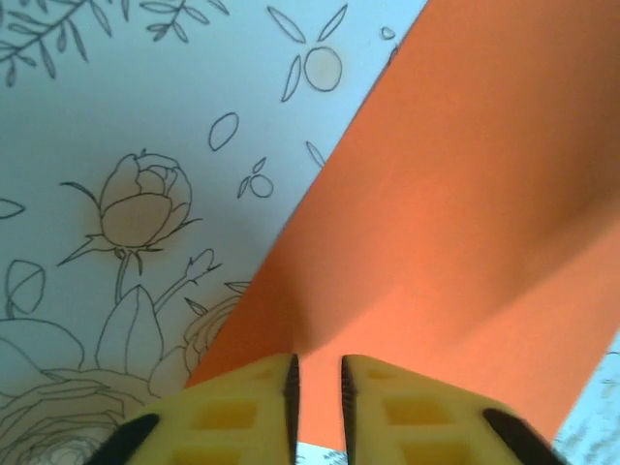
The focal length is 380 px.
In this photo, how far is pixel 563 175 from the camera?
133mm

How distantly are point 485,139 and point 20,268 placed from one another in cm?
11.6

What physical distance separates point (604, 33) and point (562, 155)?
4.0 cm

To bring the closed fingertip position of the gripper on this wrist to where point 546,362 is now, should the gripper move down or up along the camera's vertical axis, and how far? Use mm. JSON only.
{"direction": "down", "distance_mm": 23}

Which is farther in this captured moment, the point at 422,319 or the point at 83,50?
the point at 422,319

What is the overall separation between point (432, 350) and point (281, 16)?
0.11 meters

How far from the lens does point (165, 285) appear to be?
0.256 ft

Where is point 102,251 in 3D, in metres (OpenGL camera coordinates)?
(-0.040, -0.003, -0.071)

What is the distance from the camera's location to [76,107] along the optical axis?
6.3 centimetres

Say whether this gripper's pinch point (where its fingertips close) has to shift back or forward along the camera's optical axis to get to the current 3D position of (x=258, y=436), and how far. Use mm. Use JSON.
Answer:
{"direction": "back", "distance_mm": 36}

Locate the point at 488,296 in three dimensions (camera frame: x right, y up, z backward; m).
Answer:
(0.061, -0.022, -0.131)

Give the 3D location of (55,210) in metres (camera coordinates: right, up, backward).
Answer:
(-0.045, 0.004, -0.065)

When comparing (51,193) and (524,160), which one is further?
(524,160)

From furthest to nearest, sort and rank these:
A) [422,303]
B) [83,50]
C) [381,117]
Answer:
[422,303] → [381,117] → [83,50]

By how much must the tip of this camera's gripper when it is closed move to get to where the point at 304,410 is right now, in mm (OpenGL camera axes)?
(-4, -16, -12)

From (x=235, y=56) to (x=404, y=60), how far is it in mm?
41

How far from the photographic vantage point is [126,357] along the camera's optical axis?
78 millimetres

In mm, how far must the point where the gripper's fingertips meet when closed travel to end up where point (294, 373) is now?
12

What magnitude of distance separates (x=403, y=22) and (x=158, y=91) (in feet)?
0.19

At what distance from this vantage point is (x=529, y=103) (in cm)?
11.4

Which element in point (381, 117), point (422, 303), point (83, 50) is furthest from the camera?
point (422, 303)

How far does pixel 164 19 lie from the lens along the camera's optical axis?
6.5 cm

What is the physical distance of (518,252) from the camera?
0.435 feet

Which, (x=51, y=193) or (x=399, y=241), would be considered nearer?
(x=51, y=193)

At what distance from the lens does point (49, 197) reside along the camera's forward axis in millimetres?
64

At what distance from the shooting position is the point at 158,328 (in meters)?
0.08

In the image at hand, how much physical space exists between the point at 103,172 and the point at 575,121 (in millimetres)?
144
